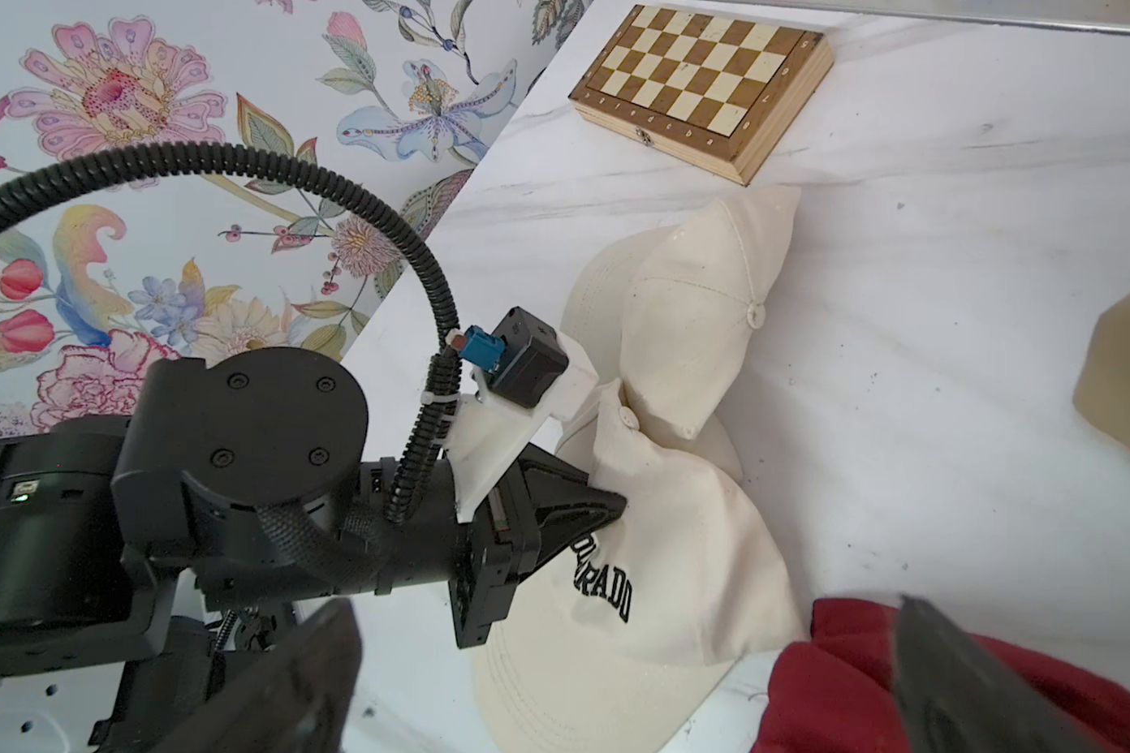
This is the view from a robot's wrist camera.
width of the chessboard located at (703, 85) in cm? Leave out the unit.

12.9

